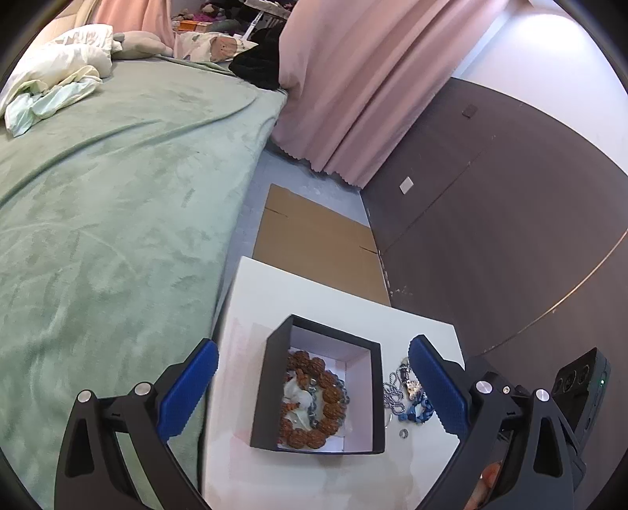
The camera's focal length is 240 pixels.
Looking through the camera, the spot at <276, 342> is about 21 cm away.
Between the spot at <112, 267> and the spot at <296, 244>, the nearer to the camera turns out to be the spot at <112, 267>.
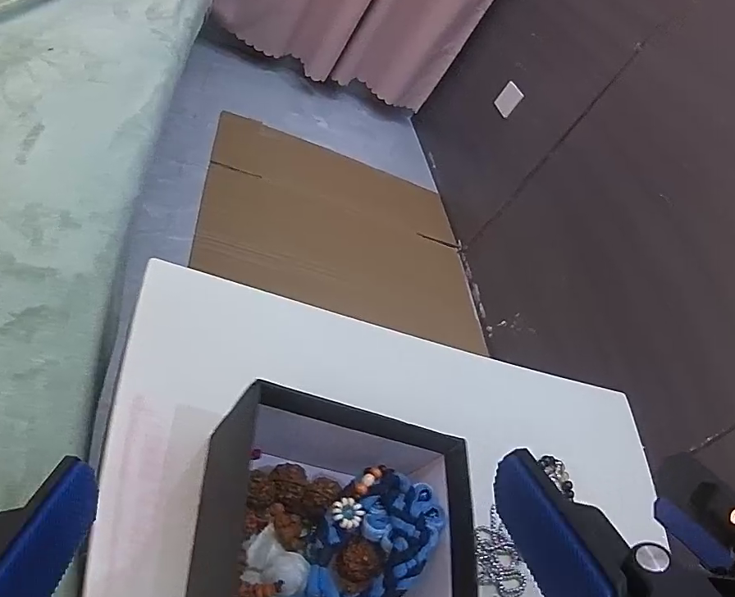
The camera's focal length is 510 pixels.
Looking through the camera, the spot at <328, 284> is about 102 cm away.
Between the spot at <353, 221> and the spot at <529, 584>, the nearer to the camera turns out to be the spot at <529, 584>.
